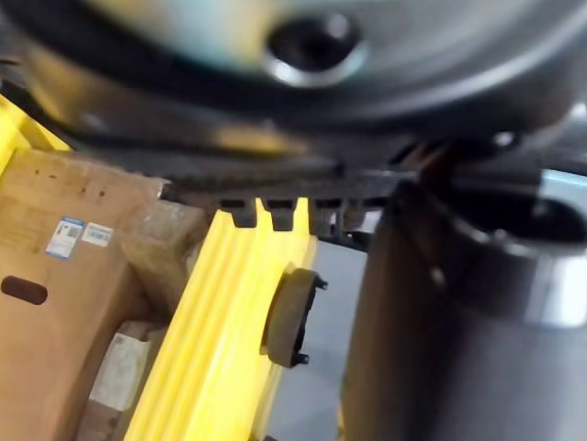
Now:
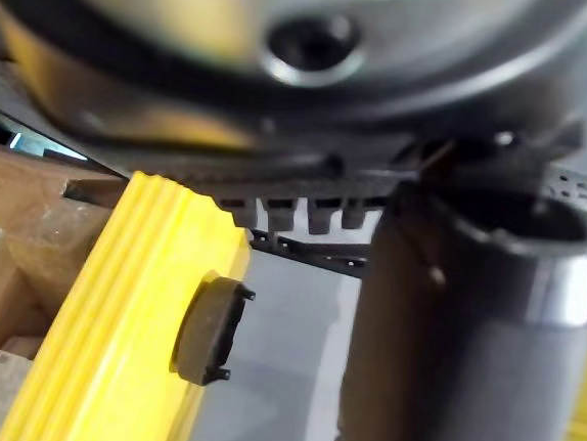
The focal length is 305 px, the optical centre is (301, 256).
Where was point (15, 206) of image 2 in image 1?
[122, 208]
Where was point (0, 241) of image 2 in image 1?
[112, 240]
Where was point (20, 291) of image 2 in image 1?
[130, 282]
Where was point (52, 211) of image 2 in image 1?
[153, 212]
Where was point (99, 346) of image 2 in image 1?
[218, 329]
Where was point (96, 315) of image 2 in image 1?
[214, 303]
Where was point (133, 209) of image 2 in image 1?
hidden
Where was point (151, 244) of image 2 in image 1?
[254, 239]
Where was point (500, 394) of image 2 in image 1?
moved
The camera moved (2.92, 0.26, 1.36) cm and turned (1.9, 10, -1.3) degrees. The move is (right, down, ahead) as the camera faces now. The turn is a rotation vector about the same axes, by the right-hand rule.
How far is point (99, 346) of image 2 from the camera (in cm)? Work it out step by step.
In image 1: (218, 329)
Lens distortion: small
Without the rotation = (218, 329) rotated by (-1.9, -10, 1.3) degrees = (154, 342)
Shift in x = 154 - 99 = 55 px
Pixels from centre = 154 - 301 = -147 px
Depth = (focal length * move right - pixels from centre * move ahead) / shift = (305 * 2.92 - (-147) * 1.36) / 55 = (890.6 - (-199.92)) / 55 = 1090.52 / 55 = 19.8 cm
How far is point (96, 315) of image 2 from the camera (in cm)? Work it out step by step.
In image 1: (214, 303)
Lens distortion: small
Without the rotation = (214, 303) rotated by (-1.9, -10, 1.3) degrees = (151, 314)
Shift in x = 151 - 96 = 55 px
Pixels from centre = 151 - 301 = -150 px
Depth = (focal length * move right - pixels from centre * move ahead) / shift = (305 * 2.92 - (-150) * 1.36) / 55 = (890.6 - (-204)) / 55 = 1094.6 / 55 = 19.9 cm
